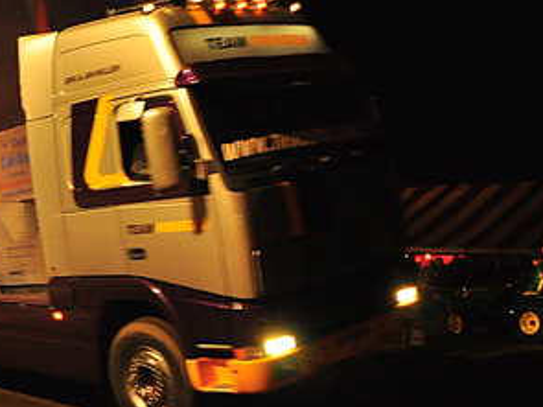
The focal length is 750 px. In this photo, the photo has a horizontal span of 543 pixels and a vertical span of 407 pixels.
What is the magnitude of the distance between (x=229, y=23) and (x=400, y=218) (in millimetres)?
2183

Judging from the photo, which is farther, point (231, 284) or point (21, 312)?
point (21, 312)

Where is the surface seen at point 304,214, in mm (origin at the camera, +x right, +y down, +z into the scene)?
(232, 80, 5676)

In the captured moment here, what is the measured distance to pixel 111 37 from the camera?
6.16 m

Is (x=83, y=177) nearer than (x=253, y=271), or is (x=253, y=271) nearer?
(x=253, y=271)

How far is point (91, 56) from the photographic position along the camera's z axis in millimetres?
6283

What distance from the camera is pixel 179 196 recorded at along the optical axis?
561cm

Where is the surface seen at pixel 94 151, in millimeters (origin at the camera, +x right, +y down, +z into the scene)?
(-1484, -436, 6205)

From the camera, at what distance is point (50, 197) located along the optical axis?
6571mm

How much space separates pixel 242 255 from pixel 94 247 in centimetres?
158

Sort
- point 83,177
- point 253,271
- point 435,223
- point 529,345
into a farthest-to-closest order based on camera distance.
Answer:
1. point 435,223
2. point 529,345
3. point 83,177
4. point 253,271

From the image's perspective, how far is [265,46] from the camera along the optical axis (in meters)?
6.30

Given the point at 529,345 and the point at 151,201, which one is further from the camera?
the point at 529,345

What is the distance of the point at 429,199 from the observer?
66.3ft

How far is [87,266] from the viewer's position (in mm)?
6330

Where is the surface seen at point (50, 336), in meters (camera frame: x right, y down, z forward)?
(-1.99, 1.20, 6.60)

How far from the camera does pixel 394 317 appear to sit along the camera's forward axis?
20.8 ft

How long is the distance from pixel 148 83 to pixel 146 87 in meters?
0.03

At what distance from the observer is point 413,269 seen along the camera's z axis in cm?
668

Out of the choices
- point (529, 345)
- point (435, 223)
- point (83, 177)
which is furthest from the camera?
point (435, 223)

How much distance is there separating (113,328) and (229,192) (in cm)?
186

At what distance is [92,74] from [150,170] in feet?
4.05

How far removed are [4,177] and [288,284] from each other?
362 cm
